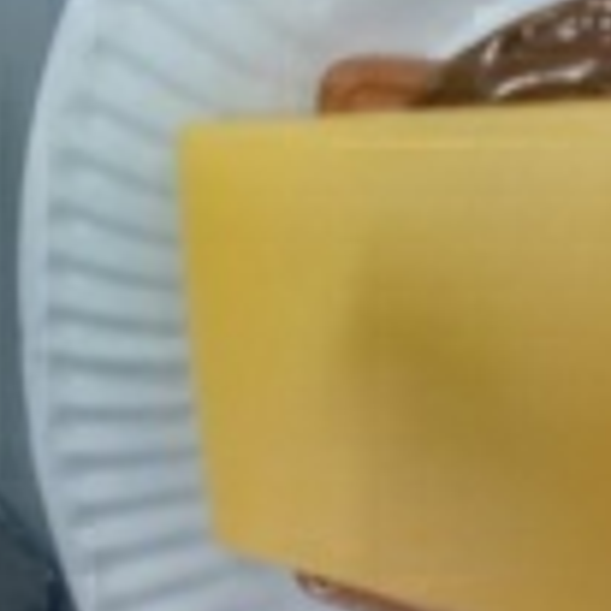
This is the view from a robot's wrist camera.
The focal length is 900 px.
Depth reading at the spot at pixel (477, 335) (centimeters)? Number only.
10.6
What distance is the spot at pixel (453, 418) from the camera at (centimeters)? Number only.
11.0
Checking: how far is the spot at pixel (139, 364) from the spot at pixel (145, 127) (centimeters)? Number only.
4.0
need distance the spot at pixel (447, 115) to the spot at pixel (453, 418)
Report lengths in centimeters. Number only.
3.6
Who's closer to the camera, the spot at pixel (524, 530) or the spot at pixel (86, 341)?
spot at pixel (524, 530)
